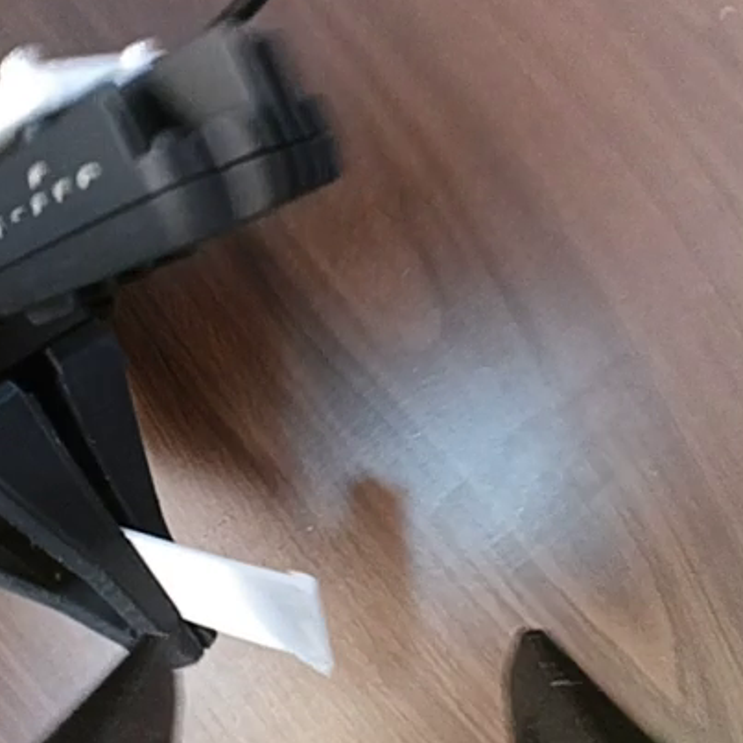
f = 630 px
The approach depth from the fingertips to the thin white cover plate at pixel (251, 600) is about 21 mm.
Relative to the gripper, the thin white cover plate at pixel (251, 600) is on the left.
